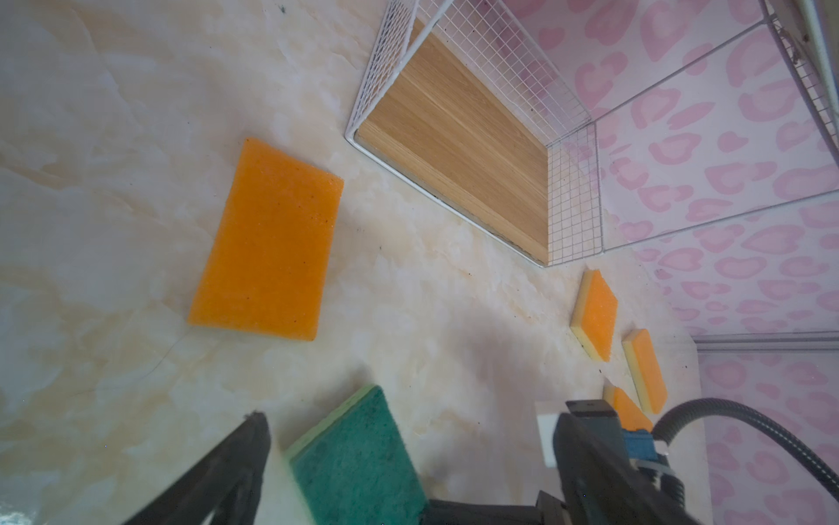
[request] How much up or down, in tool terms, separates the jaws' aim from the green sponge @ (354, 471)?
[reply] Just 10.4 cm down.
[request] teleop check: sideways distance from claw to the orange sponge @ (260, 288)?
[reply] Estimate: 8.8 cm to the left.
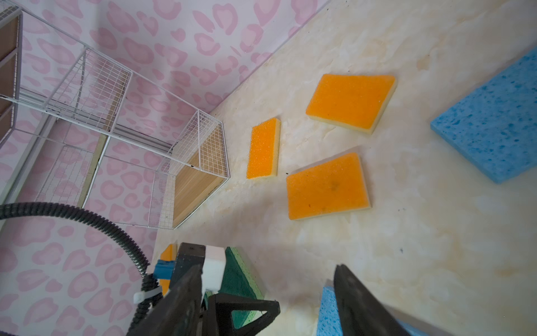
[request] How much up or down, in tool terms, separates the jaws' aim from the blue sponge @ (489, 125)?
[reply] Just 4.4 cm up.
[request] teleop check: sideways distance from claw to the blue sponge @ (489, 125)?
[reply] Estimate: 20.5 cm to the right.
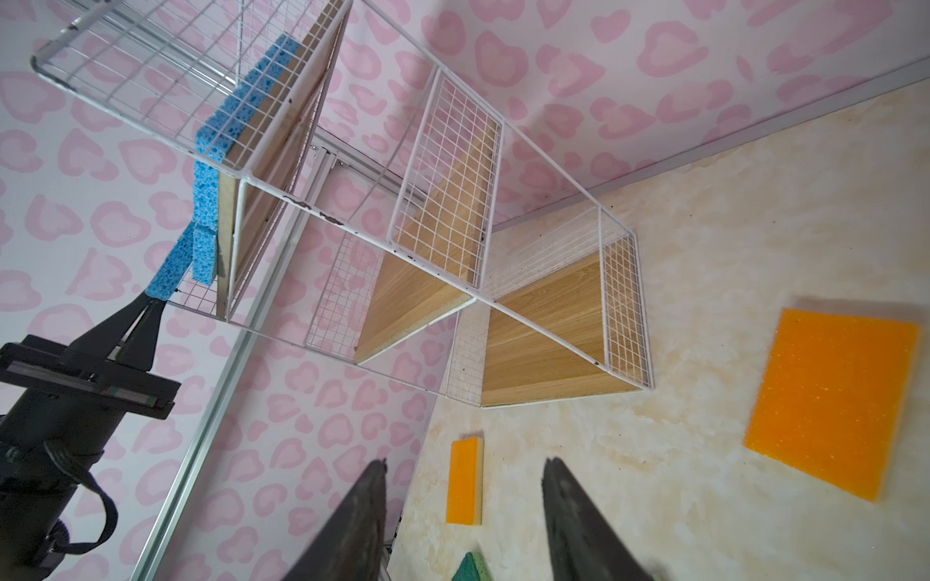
[request] teleop check: sideways distance from claw to the orange sponge @ (831, 394)?
[reply] Estimate: 26.8 cm to the right.
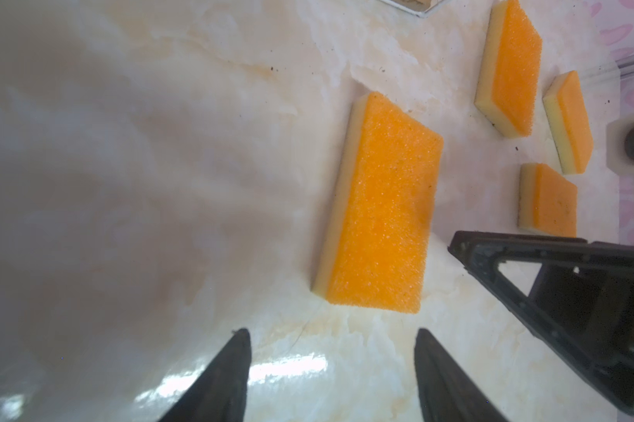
[request] teleop check: sideways distance from claw to the orange sponge @ (548, 196)?
[reply] Estimate: 24.9 cm to the right.
